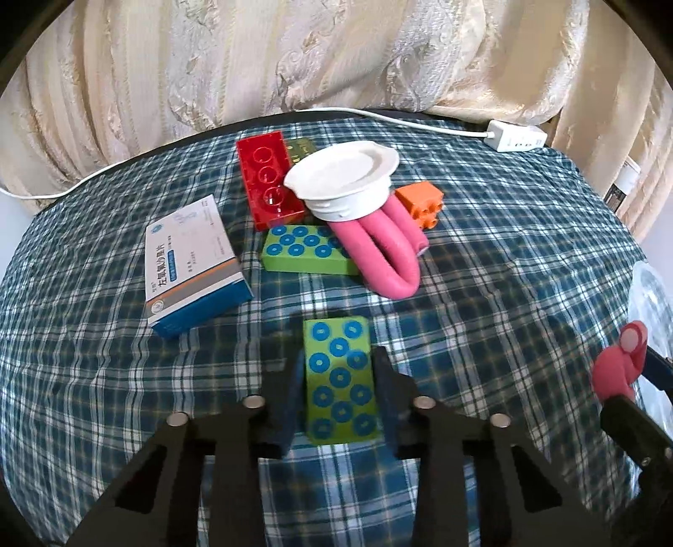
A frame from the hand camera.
Q: which one is more distant the surface at [421, 195] or the green block at [340, 379]
A: the surface at [421, 195]
Q: Give me the range from the camera to the surface at [483, 311]. [centimeters]
A: approx. 14.6 cm
